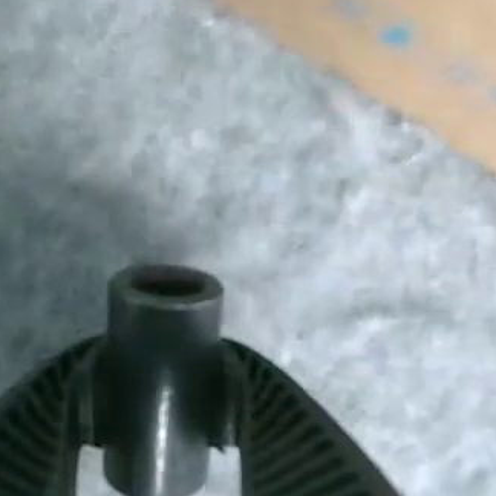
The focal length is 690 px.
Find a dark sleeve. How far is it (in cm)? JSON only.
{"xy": [167, 320], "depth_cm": 10.4}
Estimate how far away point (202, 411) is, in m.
0.111
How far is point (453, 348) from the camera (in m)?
0.144
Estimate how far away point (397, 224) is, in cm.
14.5
